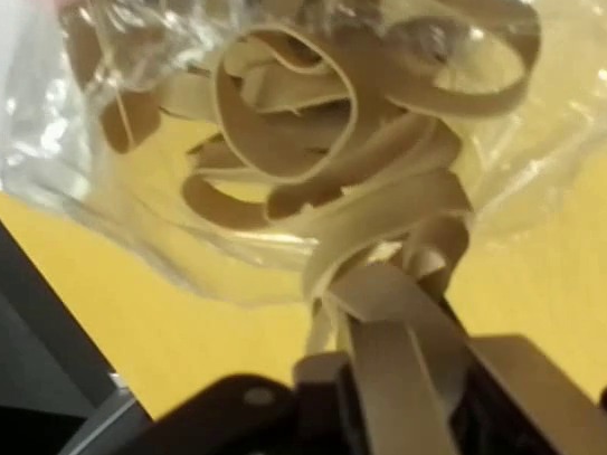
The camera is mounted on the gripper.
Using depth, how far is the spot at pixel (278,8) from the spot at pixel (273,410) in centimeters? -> Close to 8.7 centimeters.
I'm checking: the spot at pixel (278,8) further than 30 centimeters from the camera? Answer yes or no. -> no
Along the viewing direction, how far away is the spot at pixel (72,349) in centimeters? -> The spot at pixel (72,349) sits about 272.6 centimeters away.
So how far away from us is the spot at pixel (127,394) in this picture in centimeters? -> The camera is 75.9 centimeters from the spot at pixel (127,394).
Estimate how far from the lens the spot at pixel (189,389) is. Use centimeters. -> 69.2 centimeters from the camera.
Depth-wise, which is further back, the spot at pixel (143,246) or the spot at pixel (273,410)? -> I'd go with the spot at pixel (143,246).
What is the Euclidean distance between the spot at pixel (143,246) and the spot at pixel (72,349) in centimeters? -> That's roughly 267.8 centimeters.
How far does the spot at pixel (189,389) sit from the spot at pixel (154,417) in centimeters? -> Just about 7.9 centimeters.
